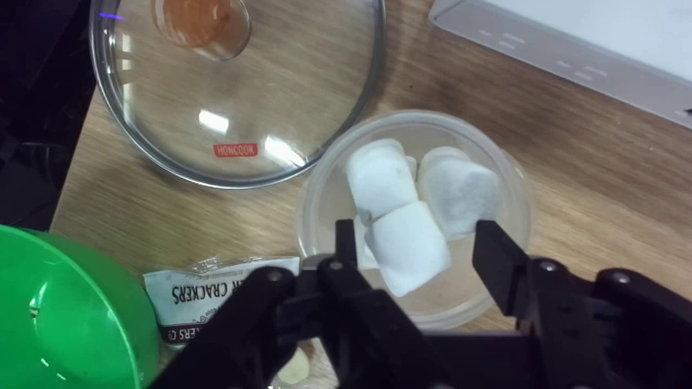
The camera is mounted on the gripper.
1. Can you tell how far the marshmallows is from the camera?
From the lens, the marshmallows are about 15.3 centimeters away.
2. Find the real distance, not the image one, between the marshmallows at (409,246) and the cracker packet at (189,302).
The direct distance between the marshmallows and the cracker packet works out to 15.1 centimeters.
3. For a two-finger grasp, how wide is the marshmallows?
A grasp on the marshmallows requires a jaw opening of about 2.8 centimeters.
